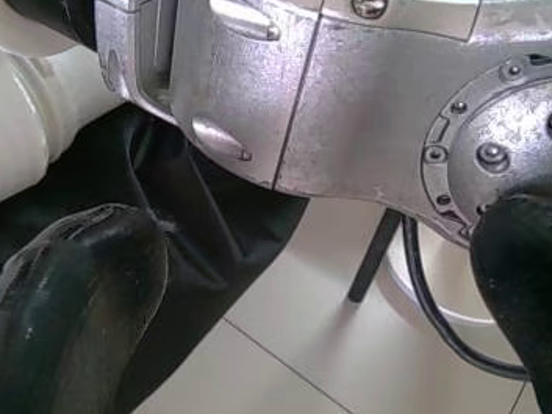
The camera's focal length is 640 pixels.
Measured in 3D, the distance from the spot at pixel (341, 24) to the spot at pixel (72, 239) is 5 centimeters.
The camera sees the spot at pixel (341, 24) at a depth of 10 centimeters.
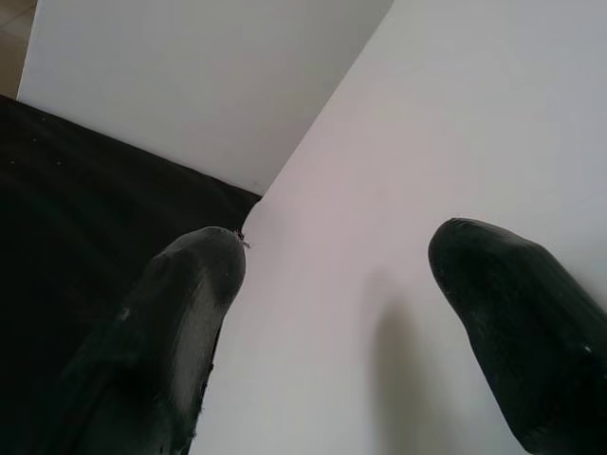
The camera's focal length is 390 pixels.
Measured in 3D, the distance from the spot at pixel (561, 286) to the spot at pixel (187, 274) is 6 centimeters.
The camera sees the spot at pixel (561, 286) at a depth of 6 centimeters.
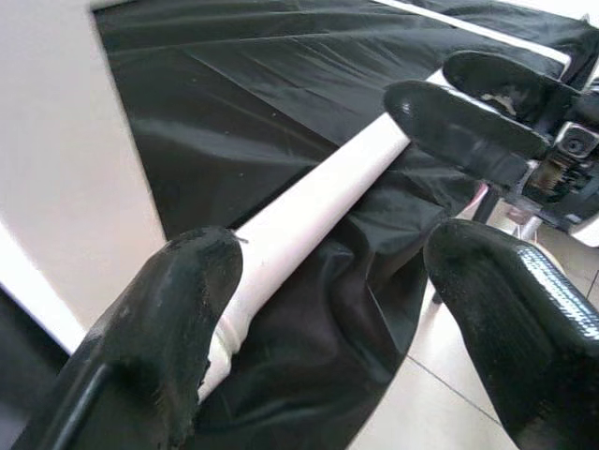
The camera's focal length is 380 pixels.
Measured in 3D, the distance from the spot at pixel (552, 319) to the spot at pixel (423, 212) is 23 centimeters.
The camera sees the spot at pixel (423, 212) at a depth of 29 centimeters.
